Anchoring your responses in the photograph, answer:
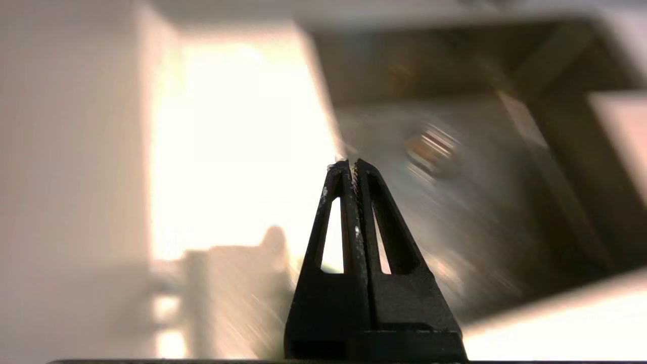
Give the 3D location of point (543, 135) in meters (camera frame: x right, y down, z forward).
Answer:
(0.432, -0.102, 0.640)

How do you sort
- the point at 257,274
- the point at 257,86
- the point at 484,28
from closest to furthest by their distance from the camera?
the point at 257,274 → the point at 257,86 → the point at 484,28

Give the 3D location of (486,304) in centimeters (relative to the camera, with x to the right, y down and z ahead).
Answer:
(25.1, 18.0, 50.3)

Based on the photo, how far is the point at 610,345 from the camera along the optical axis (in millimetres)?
310

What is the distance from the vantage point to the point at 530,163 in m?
0.617

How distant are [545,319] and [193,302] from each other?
12.68 inches

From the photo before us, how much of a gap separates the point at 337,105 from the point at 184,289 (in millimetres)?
420

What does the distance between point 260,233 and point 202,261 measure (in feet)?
0.177

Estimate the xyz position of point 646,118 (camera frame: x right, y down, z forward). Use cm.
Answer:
(46.4, -9.9, 46.6)

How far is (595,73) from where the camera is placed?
0.551 metres

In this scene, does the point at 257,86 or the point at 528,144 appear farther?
the point at 528,144

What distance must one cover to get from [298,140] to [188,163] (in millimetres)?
113

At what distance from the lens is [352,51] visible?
0.493m

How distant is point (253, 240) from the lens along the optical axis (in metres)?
0.296

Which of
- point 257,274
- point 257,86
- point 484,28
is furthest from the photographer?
point 484,28

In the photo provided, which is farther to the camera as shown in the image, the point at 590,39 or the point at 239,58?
the point at 590,39

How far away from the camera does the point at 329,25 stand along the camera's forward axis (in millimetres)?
453

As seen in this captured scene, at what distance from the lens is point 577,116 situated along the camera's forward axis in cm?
58.4

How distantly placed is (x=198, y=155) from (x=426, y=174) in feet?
1.427

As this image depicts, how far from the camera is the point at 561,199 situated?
1.913 feet

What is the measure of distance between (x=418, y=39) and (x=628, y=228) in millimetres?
446

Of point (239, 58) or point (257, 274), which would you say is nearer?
point (257, 274)

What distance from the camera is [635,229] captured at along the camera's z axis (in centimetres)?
50.6
